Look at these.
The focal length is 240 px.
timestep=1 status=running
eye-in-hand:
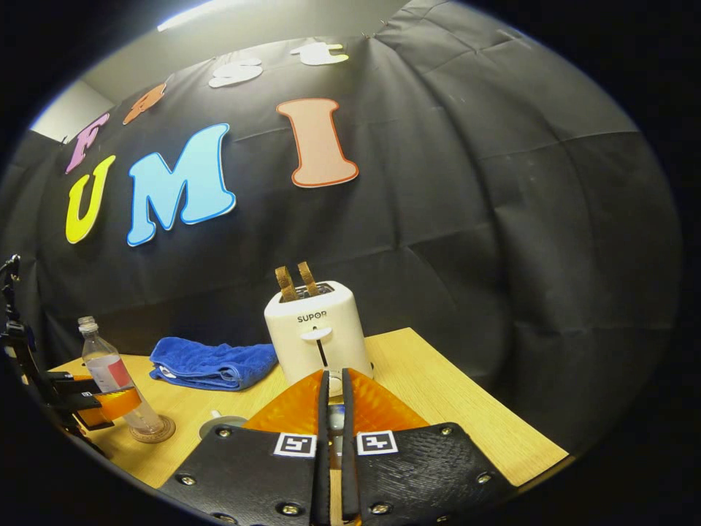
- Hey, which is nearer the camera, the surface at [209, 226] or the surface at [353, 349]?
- the surface at [353, 349]
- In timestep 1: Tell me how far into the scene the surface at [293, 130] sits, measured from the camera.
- 50.8 cm
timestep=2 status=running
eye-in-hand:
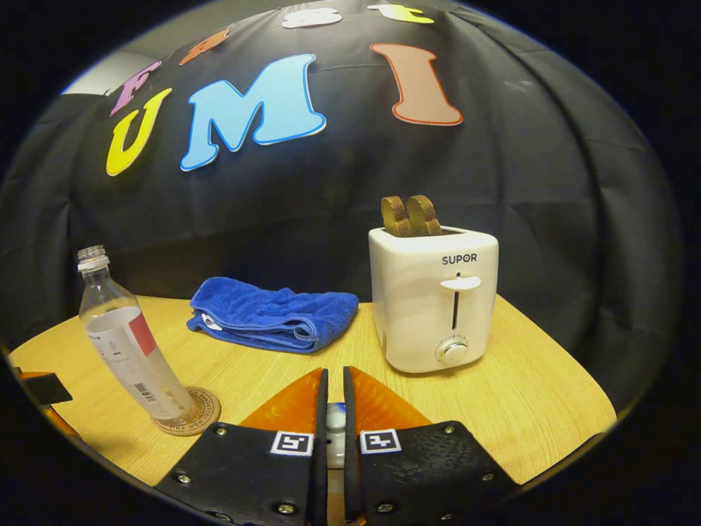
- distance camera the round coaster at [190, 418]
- 13.8 cm
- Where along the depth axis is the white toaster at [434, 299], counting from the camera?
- 20.0 cm
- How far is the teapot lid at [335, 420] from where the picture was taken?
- 7.7 cm
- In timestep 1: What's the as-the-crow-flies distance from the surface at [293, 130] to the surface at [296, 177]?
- 16.5 cm
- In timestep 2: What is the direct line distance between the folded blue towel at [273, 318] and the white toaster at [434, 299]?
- 25.5 cm
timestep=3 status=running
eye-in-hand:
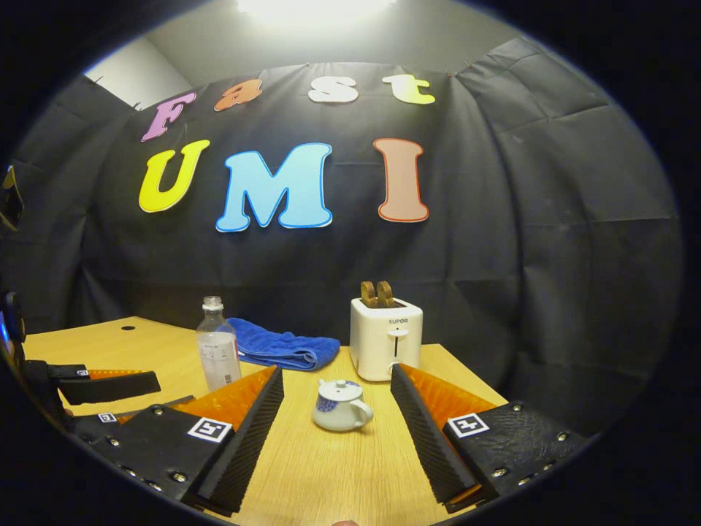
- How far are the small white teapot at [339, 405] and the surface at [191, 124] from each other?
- 113.3 cm
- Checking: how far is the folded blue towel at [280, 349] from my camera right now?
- 50.5 cm
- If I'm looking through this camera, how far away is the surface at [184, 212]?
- 60.9 cm
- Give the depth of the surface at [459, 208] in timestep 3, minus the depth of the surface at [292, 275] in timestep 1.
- 16.6 cm
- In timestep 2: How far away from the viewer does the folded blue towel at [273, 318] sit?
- 34.7 cm
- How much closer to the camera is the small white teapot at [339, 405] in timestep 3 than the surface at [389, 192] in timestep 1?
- 30.6 cm
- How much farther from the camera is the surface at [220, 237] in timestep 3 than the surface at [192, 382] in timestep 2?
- 41.0 cm
